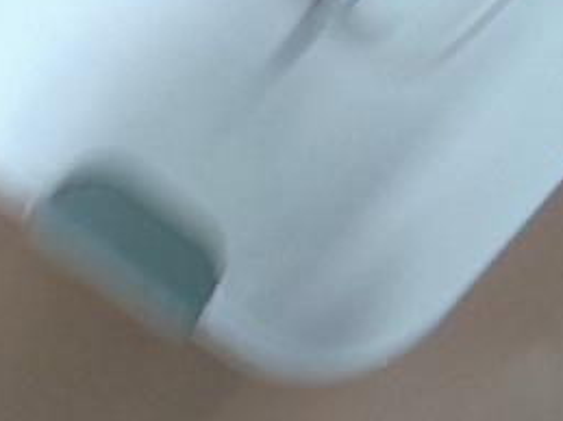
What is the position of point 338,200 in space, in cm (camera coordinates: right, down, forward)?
(1.9, -0.4, 30.3)

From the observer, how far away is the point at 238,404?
0.49 m

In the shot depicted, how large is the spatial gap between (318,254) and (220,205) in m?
0.04

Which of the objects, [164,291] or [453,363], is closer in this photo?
[164,291]

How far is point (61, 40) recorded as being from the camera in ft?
0.82

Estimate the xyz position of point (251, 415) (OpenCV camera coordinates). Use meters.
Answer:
(-0.019, 0.119, 0.494)

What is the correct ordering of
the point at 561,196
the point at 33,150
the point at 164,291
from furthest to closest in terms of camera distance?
the point at 561,196, the point at 164,291, the point at 33,150

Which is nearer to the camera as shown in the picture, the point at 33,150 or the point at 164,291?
the point at 33,150

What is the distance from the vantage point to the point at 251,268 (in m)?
0.30

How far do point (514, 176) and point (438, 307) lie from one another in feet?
0.19

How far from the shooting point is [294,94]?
0.28 metres

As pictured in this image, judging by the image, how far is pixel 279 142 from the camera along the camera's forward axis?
0.29 metres

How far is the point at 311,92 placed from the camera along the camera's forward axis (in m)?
0.29

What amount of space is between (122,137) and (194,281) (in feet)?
0.18

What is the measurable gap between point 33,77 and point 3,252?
18.2cm

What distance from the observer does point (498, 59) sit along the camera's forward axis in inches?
12.12

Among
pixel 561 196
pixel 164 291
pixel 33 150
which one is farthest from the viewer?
pixel 561 196

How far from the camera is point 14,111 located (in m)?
0.25

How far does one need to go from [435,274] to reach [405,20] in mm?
98

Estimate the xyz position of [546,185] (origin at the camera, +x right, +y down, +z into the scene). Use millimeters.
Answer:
(100, -10, 332)

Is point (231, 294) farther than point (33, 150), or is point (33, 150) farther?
point (231, 294)

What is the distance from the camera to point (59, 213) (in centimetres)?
25.9

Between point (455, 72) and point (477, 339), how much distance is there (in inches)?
10.68
